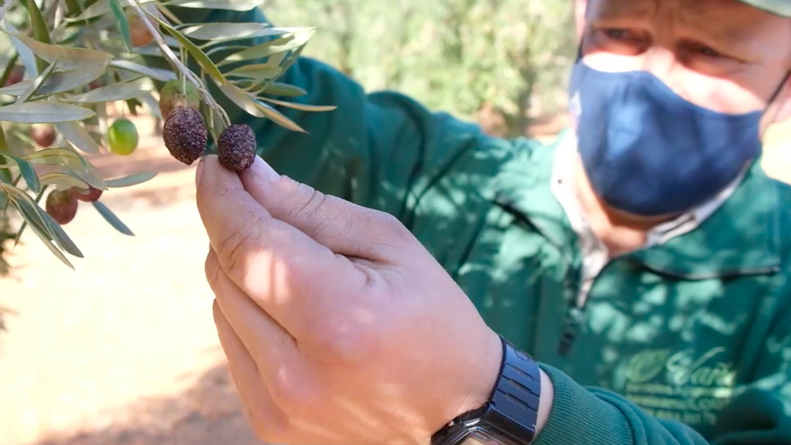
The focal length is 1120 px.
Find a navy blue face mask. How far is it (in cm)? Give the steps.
Location: (656, 143)
Opposite edges: (572, 103), (741, 172)
Apparent size = √((741 − 572)² + (172 − 103)²) = 183 px
True size ≈ 14.0 cm
Depth = focal length × true size / apparent size = 1120 × 14.0 / 183 = 85.7 cm
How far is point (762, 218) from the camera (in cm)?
85.9
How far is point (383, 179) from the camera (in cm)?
89.4
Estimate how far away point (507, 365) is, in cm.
59.3
